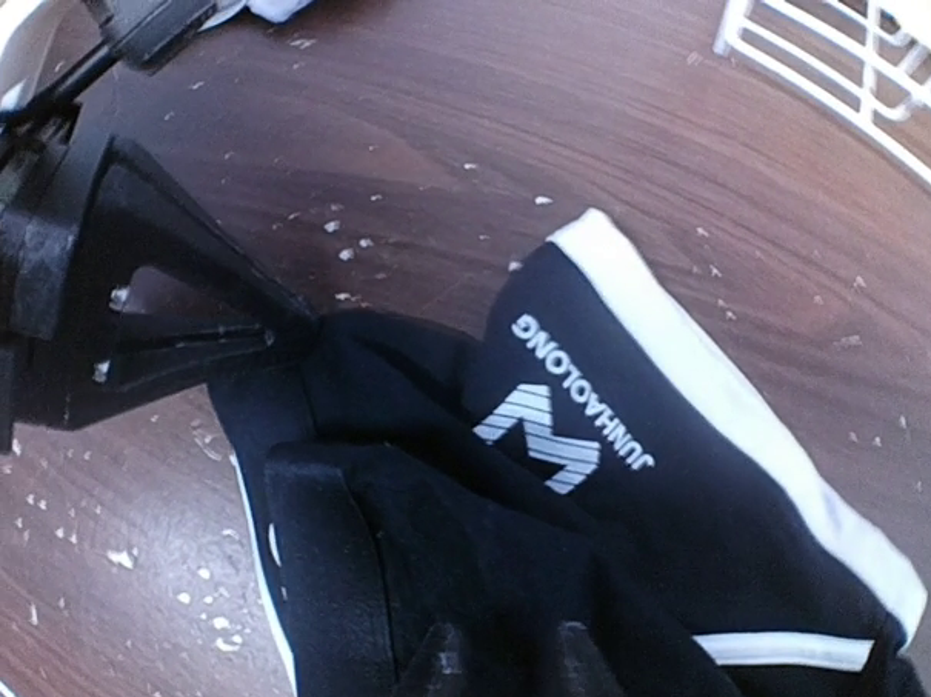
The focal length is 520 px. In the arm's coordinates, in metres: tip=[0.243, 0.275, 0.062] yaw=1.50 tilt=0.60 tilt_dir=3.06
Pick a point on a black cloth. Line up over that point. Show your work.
Black cloth: at (511, 488)
Going straight down, the gripper lands at: (506, 595)
Offset right in the image ~ 0.002 m
Offset up in the image ~ 0.030 m
Image right, in the arm's axes = (cos(yaw), sin(yaw)) = (cos(1.50), sin(1.50)) = (0.071, 0.997)
Image up, in the arm's axes = (-sin(yaw), cos(yaw)) = (-0.997, 0.071)
Move = offset right * image right + offset up * image up = 0.002 * (0.071, 0.997) + 0.030 * (-0.997, 0.071) = (-0.030, 0.004) m
Goal = tip + move = (0.243, 0.275) + (-0.030, 0.004) = (0.213, 0.279) m
Distance to move = sqrt((-0.030)**2 + 0.004**2) = 0.030 m
Lined up before the move (within 0.02 m)? 0.030 >= 0.02, so no
